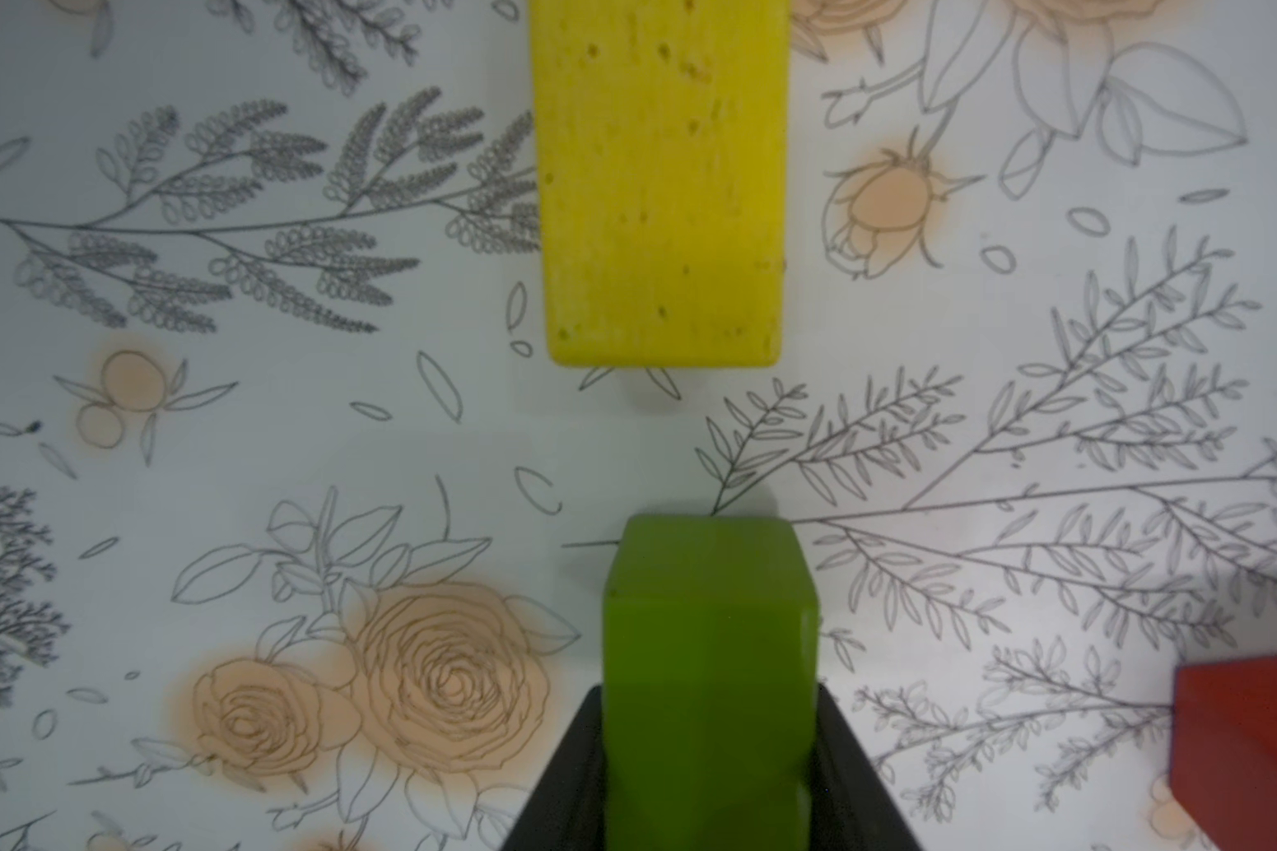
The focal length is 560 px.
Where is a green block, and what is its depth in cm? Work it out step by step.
Position in the image: (709, 606)
Endpoints: (603, 704), (815, 704)
Size in the image = 815 - 603 = 212 px
Actual size ≈ 2.9 cm
Depth = focal length × actual size / size in the image = 560 × 2.9 / 212 = 7.7 cm
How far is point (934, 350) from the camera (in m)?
0.098
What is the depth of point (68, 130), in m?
0.092
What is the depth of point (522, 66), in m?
0.089
